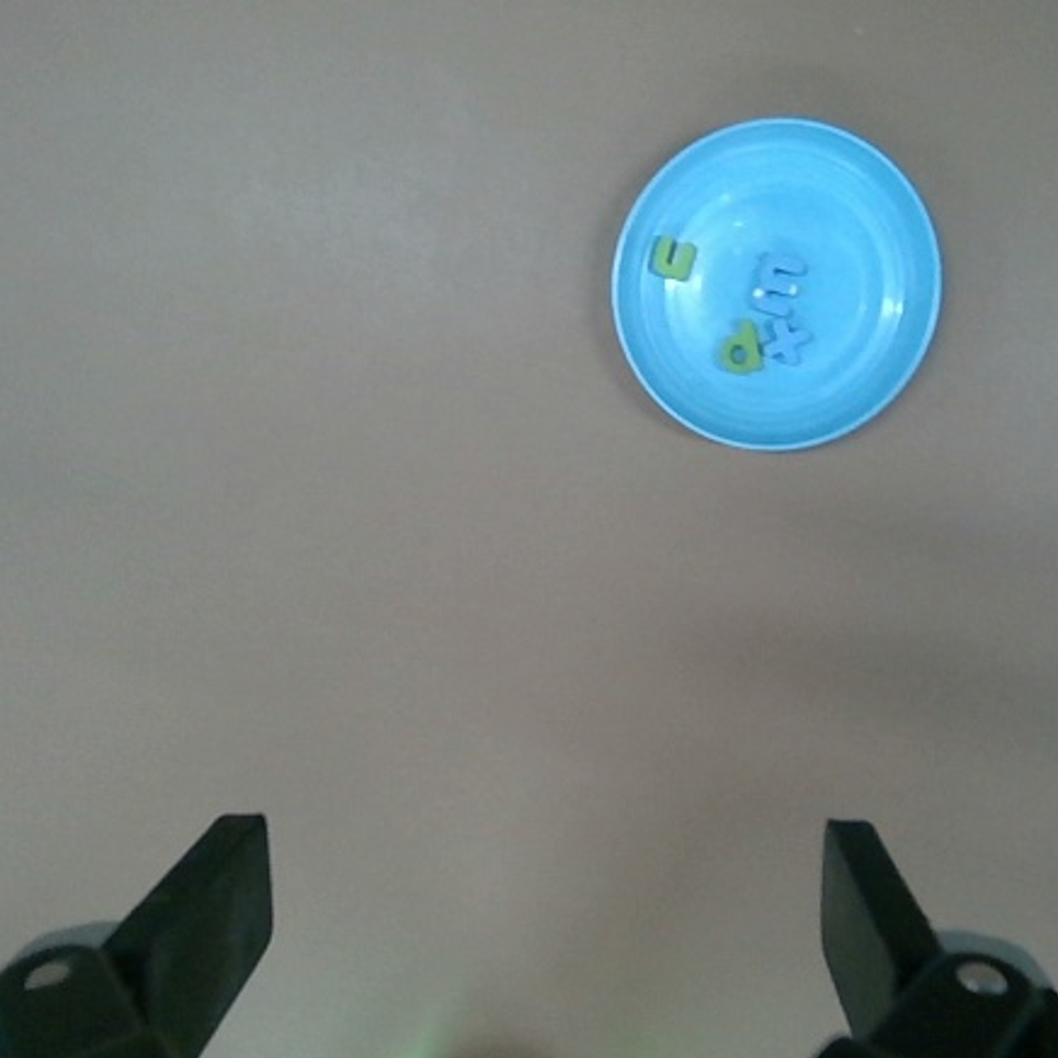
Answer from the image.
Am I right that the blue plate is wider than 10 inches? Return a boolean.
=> False
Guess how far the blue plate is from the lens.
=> Around 23.3 inches.
